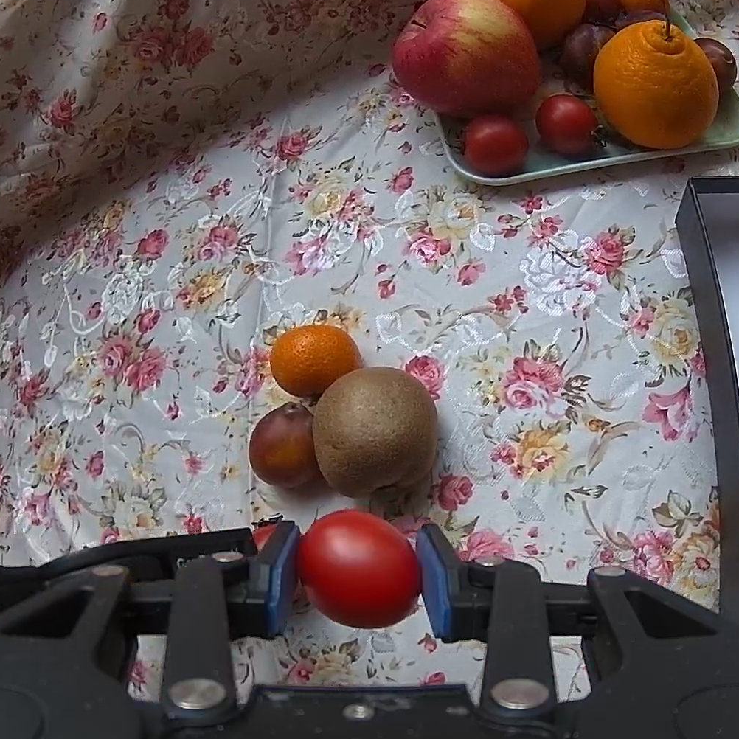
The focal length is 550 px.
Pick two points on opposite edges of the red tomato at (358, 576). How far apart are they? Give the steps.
True size ≈ 2.8 cm
Edge pixels: (358, 510), (358, 628)
Size in pixels = 628 − 510 = 118 px
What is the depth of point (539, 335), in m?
0.243
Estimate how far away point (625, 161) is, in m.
0.240
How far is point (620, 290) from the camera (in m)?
0.236
